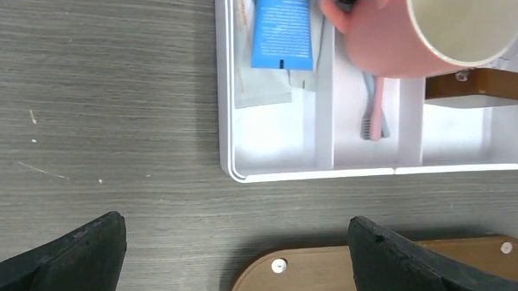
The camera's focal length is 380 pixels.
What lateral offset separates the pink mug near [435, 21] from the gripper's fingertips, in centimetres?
11.8 centimetres right.
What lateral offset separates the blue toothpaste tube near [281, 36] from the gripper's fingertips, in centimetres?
3.0 centimetres right.
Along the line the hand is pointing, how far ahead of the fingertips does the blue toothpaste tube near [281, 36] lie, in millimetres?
160 millimetres.
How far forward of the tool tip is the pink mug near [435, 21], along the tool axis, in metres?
0.131 metres.
